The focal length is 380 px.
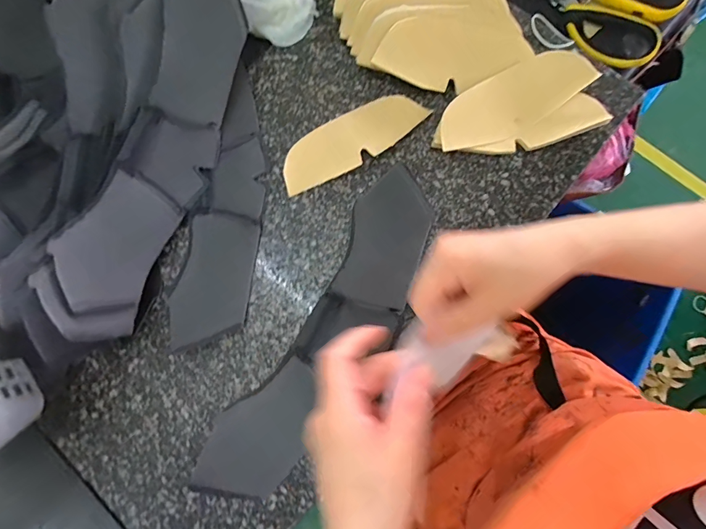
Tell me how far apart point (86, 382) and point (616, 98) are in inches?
23.56

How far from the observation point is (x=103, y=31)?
1.051 ft

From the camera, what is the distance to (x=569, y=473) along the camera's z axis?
8.84 inches

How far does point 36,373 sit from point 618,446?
1.504 ft

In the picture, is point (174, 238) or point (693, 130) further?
point (693, 130)

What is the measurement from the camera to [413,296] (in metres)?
0.273

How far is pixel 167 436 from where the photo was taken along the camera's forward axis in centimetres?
34.6

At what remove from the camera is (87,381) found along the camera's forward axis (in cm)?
35.8

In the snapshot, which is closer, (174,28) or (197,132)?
(174,28)

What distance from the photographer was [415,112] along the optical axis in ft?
1.304

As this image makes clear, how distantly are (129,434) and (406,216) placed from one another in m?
0.329

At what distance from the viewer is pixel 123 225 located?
33.7 cm

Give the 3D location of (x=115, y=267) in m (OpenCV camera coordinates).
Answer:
(-0.206, 0.002, 0.327)

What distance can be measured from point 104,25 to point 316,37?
0.203 meters

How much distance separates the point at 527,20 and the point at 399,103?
0.176 m

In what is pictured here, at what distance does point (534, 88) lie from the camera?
0.376 m

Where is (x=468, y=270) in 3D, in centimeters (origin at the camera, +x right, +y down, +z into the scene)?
(7.9, 0.4, 25.8)

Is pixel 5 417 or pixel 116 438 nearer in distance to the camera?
pixel 5 417

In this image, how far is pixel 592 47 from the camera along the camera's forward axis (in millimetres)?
416

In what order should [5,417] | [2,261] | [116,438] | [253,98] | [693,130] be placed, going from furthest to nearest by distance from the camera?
1. [693,130]
2. [253,98]
3. [116,438]
4. [2,261]
5. [5,417]

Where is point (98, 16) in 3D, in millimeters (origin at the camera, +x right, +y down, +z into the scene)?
(-212, -207, 314)

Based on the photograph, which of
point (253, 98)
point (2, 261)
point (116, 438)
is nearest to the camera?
point (2, 261)

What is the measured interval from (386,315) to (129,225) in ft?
0.815
